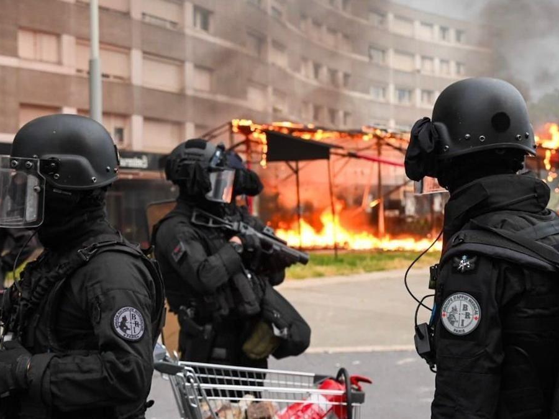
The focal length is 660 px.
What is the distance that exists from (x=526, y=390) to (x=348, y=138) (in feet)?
45.7

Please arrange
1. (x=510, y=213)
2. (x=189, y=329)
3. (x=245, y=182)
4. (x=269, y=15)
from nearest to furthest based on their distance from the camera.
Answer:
(x=510, y=213) < (x=189, y=329) < (x=245, y=182) < (x=269, y=15)

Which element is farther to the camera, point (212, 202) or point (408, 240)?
point (408, 240)

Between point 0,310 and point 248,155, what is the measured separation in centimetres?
1241

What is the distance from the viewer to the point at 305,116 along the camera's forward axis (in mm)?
26884

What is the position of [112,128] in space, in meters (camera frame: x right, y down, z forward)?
(-5.47, -2.67, 21.56)

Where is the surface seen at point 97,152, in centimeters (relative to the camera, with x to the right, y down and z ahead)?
(-57, -18, 205)

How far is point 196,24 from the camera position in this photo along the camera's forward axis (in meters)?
23.6

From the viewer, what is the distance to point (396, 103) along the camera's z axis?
2641cm

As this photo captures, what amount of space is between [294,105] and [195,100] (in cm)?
450

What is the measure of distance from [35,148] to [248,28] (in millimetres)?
23541

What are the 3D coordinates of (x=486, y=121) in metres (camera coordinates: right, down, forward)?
(0.58, -0.25, 1.90)

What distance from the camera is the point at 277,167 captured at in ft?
56.0

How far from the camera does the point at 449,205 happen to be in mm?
1896

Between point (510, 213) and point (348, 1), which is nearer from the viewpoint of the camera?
point (510, 213)

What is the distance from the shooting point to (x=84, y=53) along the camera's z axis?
21.1m

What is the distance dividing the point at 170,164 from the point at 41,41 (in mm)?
18182

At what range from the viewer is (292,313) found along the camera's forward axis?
353 cm

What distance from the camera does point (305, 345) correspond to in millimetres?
3513

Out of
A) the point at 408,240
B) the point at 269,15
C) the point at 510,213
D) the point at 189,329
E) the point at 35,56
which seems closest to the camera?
the point at 510,213

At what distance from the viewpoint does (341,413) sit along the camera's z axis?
252cm

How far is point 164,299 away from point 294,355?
5.00 feet

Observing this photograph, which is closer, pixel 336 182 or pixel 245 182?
pixel 245 182
